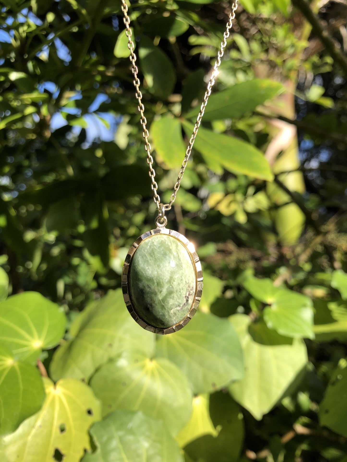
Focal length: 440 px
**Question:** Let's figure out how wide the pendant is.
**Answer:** 2.2 cm

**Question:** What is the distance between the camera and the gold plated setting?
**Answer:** 12.2 cm

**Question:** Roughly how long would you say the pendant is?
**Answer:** 3.2 cm

